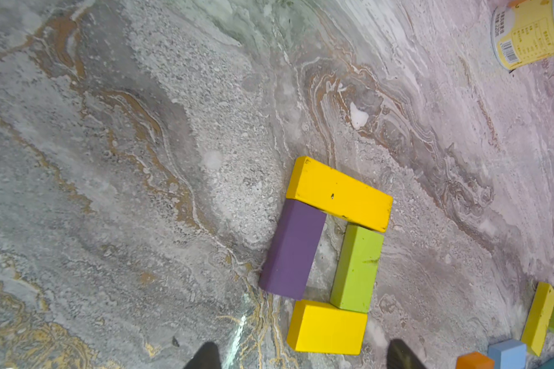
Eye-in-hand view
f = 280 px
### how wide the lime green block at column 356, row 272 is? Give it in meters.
0.032 m

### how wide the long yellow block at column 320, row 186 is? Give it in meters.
0.030 m

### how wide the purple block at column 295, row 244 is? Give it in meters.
0.032 m

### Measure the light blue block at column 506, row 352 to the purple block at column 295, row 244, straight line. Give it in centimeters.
31.7 cm

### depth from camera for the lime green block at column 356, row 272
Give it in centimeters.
21.9 cm

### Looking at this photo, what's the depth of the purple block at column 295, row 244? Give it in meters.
0.192 m

